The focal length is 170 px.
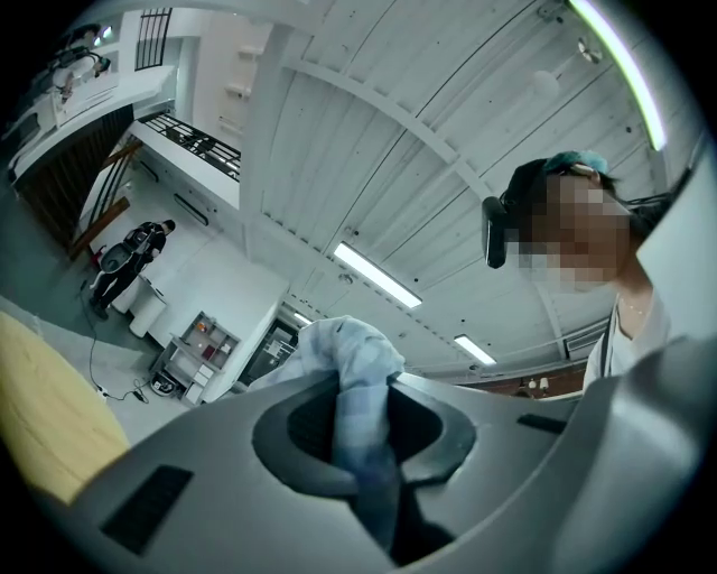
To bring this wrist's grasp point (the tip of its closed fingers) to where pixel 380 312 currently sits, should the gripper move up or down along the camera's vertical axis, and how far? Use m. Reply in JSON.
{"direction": "down", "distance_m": 0.416}

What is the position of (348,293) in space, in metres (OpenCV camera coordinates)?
(-0.133, 0.100, 3.095)

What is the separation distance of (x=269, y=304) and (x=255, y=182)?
216.7cm

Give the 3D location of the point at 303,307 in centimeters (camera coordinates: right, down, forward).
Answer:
(-135.8, 51.2, 419.6)

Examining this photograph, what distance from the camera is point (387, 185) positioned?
1494 mm

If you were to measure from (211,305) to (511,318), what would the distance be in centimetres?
493.7

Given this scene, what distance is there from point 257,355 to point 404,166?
5.660m

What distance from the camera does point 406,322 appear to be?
10.219 ft

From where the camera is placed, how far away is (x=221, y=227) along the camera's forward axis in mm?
2921

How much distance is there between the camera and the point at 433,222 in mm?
1588

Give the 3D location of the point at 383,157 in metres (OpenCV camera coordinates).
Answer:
(0.249, -1.181, 1.299)

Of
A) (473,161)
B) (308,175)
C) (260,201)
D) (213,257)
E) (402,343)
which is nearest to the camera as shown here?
(473,161)

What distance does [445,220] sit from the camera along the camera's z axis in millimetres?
1514

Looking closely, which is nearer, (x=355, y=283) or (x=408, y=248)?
(x=408, y=248)

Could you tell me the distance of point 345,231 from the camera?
2.112m

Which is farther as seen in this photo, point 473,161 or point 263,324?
point 263,324

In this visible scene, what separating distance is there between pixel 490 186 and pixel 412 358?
4336 millimetres

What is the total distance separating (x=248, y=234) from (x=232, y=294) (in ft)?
3.721

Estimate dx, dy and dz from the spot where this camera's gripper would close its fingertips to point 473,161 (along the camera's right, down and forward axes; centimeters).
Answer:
(95.5, -109.0, 92.4)

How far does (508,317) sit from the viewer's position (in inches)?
80.12

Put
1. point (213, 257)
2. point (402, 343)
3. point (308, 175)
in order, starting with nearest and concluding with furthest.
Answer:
point (308, 175) < point (213, 257) < point (402, 343)

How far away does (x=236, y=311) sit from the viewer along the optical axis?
2.680m

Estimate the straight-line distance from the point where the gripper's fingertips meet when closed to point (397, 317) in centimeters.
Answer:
313.5

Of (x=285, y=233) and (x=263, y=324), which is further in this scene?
(x=263, y=324)

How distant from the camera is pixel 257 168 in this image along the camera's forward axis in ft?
5.299

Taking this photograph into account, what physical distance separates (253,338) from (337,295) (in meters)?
1.870

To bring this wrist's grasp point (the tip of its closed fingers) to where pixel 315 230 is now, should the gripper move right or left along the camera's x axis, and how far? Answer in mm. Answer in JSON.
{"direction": "left", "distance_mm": 580}
